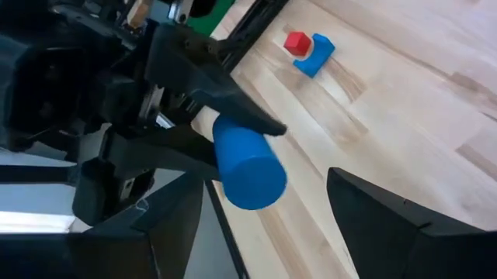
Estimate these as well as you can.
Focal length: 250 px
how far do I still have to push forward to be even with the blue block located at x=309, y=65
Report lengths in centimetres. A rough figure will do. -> 32 centimetres
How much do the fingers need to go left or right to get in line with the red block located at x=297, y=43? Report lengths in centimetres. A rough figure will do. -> right by 7 centimetres
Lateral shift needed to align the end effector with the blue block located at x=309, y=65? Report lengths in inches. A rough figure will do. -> right by 3 inches
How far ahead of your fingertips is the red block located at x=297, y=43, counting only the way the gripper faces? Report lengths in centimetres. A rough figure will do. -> 36 centimetres
